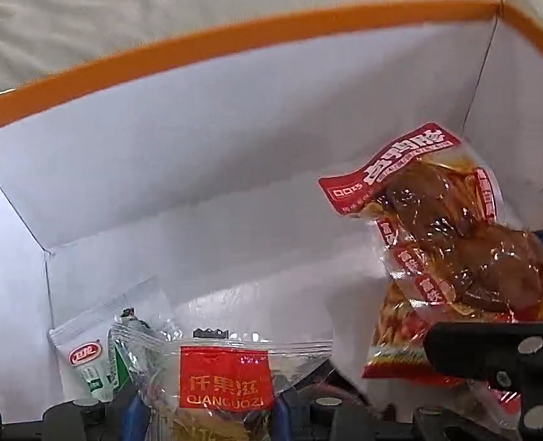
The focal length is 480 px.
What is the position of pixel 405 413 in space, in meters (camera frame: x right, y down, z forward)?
(0.065, 0.088, 0.205)

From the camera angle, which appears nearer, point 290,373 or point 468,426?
point 468,426

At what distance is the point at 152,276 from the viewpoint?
0.237m

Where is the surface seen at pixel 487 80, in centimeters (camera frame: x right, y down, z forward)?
(13.4, -8.8, 26.3)

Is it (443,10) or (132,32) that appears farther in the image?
(132,32)

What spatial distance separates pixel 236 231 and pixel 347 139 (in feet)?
0.279

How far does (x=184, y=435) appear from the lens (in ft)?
0.377

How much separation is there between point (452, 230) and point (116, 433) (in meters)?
0.134

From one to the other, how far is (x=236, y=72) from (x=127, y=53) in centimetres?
5.1

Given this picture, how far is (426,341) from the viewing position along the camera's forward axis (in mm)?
136

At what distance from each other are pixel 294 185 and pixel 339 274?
6.3 cm

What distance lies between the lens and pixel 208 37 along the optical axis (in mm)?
192

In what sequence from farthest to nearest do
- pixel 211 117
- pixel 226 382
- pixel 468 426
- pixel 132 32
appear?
pixel 132 32 > pixel 211 117 > pixel 226 382 > pixel 468 426

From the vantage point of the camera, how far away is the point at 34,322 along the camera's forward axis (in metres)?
0.203

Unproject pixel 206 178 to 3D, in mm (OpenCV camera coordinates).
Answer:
(-35, -23, 258)

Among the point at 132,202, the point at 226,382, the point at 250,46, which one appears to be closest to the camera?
the point at 226,382

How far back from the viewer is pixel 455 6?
220 mm

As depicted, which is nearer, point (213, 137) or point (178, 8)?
point (213, 137)

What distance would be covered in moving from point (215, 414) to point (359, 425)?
42 mm

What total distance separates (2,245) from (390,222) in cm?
16.7

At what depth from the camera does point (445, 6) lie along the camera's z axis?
0.718ft

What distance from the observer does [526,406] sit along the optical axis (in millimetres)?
83

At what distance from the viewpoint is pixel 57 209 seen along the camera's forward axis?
233 mm
